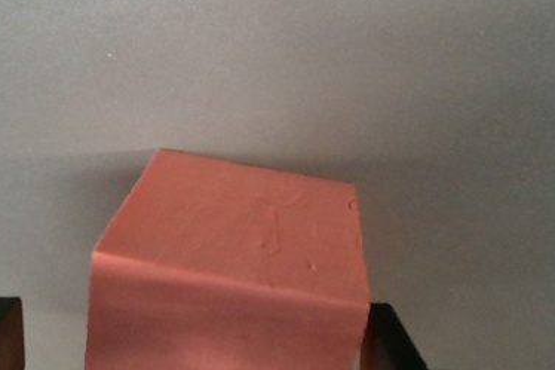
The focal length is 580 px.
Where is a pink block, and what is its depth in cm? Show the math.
Pixel: (229, 290)
Edge pixels: (90, 291), (359, 341)
Size in pixels = √((359 - 90)² + (341 - 291)²) = 274 px
True size ≈ 6.1 cm
Depth = focal length · true size / size in pixels = 580 · 6.1 / 274 = 12.9 cm
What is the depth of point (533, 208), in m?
0.174
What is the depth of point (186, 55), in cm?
17.1
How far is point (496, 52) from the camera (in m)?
0.160
